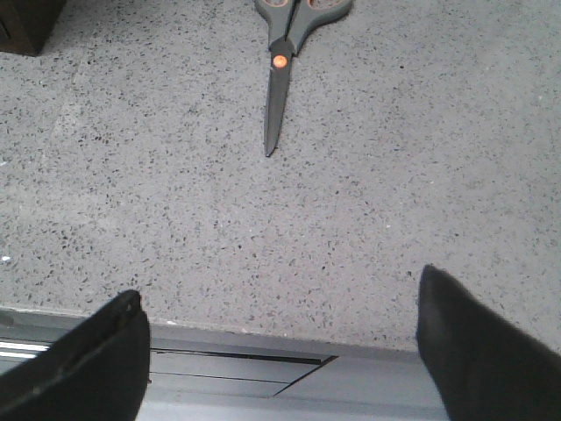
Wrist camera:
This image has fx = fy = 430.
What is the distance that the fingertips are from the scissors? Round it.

Around 0.29 m.

